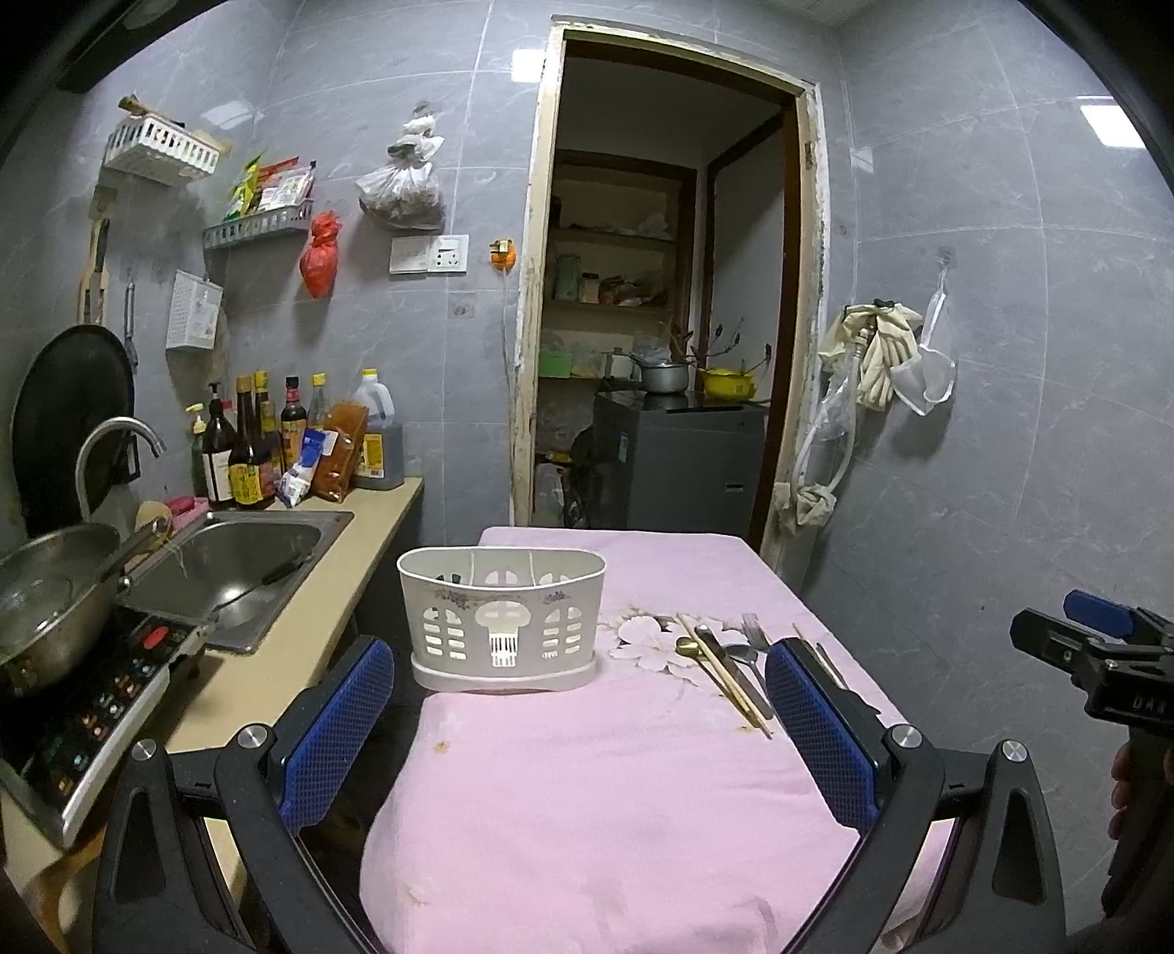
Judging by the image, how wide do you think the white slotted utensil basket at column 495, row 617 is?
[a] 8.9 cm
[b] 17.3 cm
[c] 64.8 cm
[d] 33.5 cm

b

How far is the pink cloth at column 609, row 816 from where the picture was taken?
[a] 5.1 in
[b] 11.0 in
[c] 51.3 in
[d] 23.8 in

b

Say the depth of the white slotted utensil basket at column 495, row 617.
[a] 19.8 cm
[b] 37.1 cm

b

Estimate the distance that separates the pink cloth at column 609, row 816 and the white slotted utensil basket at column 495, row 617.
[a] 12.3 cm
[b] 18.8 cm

b

